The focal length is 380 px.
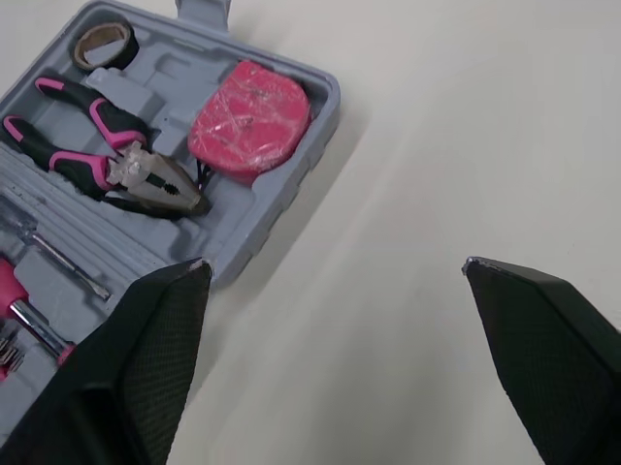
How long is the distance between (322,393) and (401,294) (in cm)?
5.2

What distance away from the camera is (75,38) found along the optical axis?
0.243 metres

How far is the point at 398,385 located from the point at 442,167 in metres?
0.098

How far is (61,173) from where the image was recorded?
0.680 ft

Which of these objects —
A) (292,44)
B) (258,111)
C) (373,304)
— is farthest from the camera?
(292,44)

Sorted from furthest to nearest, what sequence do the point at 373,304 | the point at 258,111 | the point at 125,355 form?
the point at 258,111
the point at 373,304
the point at 125,355

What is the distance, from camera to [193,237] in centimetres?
18.2

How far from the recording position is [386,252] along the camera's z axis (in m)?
0.167

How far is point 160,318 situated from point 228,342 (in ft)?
0.349

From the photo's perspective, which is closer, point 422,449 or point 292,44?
point 422,449

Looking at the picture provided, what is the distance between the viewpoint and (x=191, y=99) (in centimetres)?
20.7

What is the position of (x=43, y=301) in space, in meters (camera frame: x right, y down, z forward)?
(-0.134, 0.031, 0.184)

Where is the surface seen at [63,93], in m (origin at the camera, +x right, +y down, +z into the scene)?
(-0.150, -0.087, 0.223)

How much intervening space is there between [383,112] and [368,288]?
0.090 metres

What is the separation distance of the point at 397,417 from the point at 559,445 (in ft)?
0.278

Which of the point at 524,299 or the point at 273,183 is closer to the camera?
the point at 524,299

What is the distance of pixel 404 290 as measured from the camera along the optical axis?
160mm

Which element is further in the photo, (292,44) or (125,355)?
(292,44)

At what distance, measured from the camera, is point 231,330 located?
0.170m

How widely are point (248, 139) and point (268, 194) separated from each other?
0.099 ft

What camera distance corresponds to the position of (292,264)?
17.4 cm

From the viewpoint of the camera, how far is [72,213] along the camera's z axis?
0.636ft

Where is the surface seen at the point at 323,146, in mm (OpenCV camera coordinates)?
(5, -45, 187)
